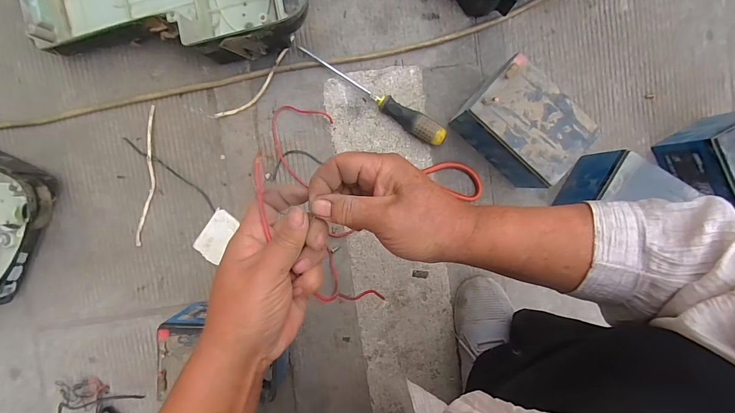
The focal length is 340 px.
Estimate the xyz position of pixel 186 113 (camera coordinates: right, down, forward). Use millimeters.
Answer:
(-279, -144, 525)

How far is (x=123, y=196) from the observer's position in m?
0.528

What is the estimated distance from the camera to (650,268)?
0.219 metres

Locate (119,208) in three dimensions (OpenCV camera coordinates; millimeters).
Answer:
(-386, 3, 530)

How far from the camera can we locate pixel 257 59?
51.8 centimetres

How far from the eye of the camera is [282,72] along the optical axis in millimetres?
520

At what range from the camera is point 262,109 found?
1.715 feet

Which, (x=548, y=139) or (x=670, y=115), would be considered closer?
(x=548, y=139)

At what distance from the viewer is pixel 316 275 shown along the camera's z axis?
0.863ft

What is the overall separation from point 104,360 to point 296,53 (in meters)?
0.568

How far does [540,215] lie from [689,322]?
0.318ft

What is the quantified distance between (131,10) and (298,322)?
53.3cm

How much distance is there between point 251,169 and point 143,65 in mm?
229

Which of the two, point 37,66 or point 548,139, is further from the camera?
point 37,66

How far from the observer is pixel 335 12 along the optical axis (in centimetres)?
52.3

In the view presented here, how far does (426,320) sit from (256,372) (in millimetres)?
354

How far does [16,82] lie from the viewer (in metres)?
0.524

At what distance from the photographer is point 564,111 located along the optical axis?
435mm

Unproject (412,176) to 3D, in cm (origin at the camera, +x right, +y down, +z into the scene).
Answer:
(3.2, -2.2, 24.3)

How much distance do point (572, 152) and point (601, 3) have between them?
28.4 cm
